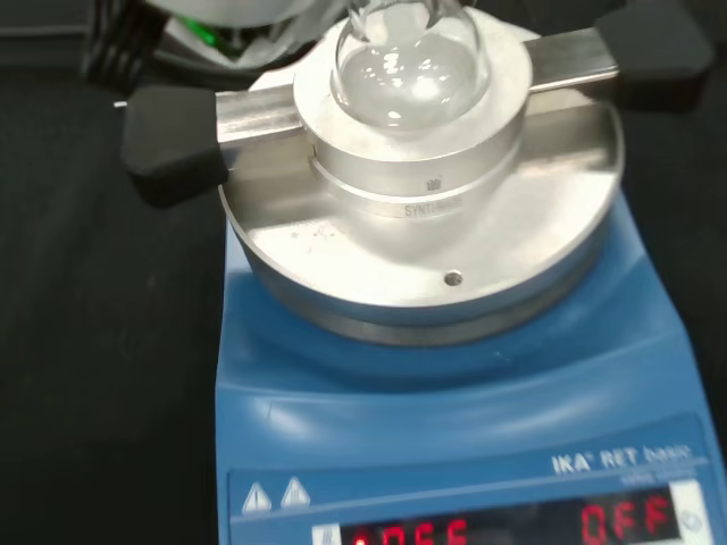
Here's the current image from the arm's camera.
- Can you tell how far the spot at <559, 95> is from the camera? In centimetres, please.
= 24.7
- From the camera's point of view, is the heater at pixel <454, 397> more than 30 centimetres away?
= No.
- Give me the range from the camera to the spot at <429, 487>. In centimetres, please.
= 22.9
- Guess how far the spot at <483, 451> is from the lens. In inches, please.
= 9.2
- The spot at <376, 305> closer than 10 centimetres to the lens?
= No.
